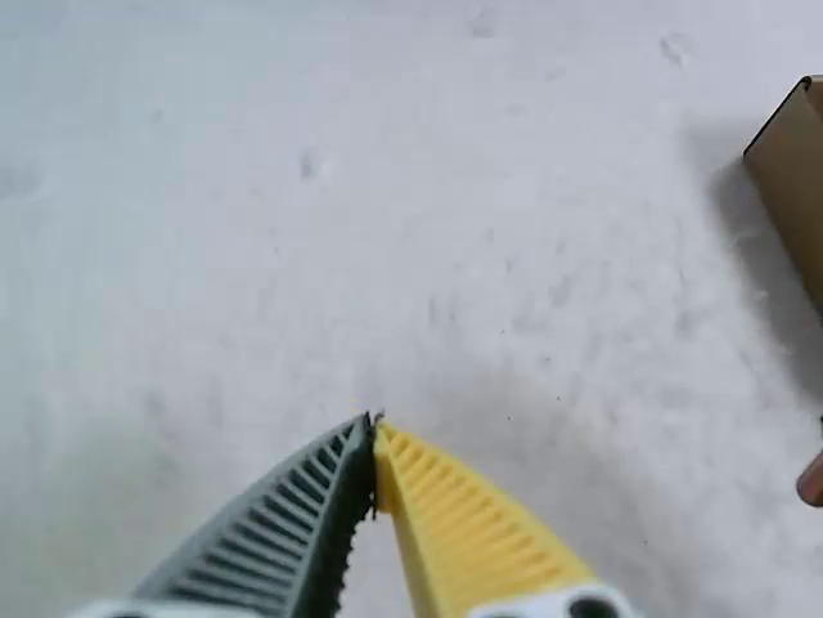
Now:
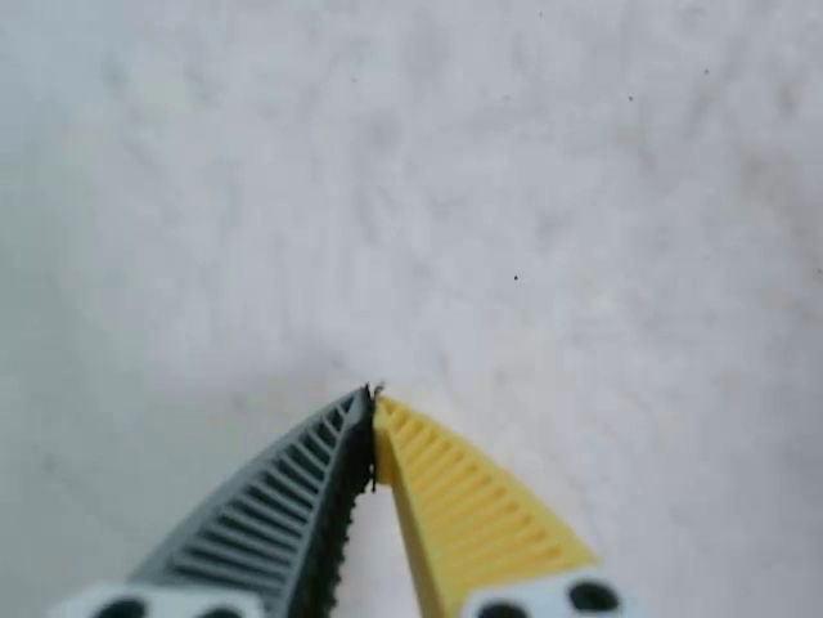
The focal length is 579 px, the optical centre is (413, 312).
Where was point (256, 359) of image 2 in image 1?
hidden
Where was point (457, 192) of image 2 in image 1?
hidden
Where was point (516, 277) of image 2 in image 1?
hidden
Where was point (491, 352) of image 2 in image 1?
hidden
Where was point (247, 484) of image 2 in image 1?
on the gripper
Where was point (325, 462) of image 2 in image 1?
on the gripper
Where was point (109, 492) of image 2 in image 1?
out of view
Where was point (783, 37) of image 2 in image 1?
[619, 344]
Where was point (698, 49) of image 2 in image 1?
[561, 352]
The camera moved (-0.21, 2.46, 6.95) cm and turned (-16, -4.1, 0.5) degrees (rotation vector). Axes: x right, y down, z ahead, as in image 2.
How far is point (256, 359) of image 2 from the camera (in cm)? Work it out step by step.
Match in image 1: hidden, so can't triangulate
Depth by eye ≈ 15.6 cm
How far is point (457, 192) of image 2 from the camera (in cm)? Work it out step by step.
Match in image 1: hidden, so can't triangulate
Depth by eye ≈ 16.4 cm
